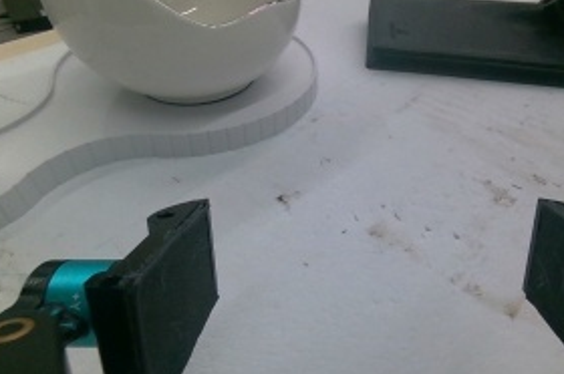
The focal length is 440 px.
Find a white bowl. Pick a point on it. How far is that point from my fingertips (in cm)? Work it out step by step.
Where the fingertips would meet: pixel (372, 245), depth ~ 11.2 cm
White bowl: pixel (182, 37), depth ~ 20.2 cm
Forward = object depth - fingertip depth = 20.2 - 11.2 = 9.0 cm
Right of the fingertips ~ -8.0 cm
Down from the fingertips ~ -9.2 cm
Total distance = sqrt(forward**2 + right**2 + down**2) = sqrt(9.0**2 + (-8.0)**2 + (-9.2)**2) = 15.2 cm
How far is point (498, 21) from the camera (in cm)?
37.1
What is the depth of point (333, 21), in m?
0.413
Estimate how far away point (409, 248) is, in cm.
20.2
